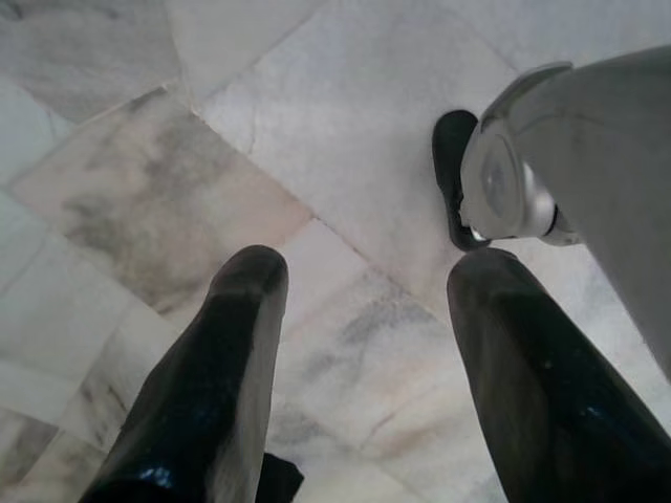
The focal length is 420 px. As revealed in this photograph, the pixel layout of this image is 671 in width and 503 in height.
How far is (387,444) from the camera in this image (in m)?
0.673

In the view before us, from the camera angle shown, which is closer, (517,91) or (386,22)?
(517,91)

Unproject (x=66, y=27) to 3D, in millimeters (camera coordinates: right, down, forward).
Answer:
(-359, -297, 555)

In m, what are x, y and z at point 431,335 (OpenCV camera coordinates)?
(0.138, 0.123, 0.619)

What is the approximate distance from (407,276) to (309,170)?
0.661ft

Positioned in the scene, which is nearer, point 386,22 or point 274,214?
point 386,22

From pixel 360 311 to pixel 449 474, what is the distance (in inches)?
12.26

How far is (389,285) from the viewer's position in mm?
607

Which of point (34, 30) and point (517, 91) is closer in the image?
point (517, 91)

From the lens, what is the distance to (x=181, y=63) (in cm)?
55.5

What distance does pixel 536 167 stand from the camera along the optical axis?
0.667 feet

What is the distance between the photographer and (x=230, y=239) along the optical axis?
2.014 feet

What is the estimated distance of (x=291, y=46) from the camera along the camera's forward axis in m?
0.537

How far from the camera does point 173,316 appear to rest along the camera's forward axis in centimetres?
65.6

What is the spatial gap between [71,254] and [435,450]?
64.6 cm

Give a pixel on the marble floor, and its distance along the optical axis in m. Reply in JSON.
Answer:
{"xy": [314, 93], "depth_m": 0.551}

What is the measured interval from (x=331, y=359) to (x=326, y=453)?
0.171m

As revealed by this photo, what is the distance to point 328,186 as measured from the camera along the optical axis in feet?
1.903
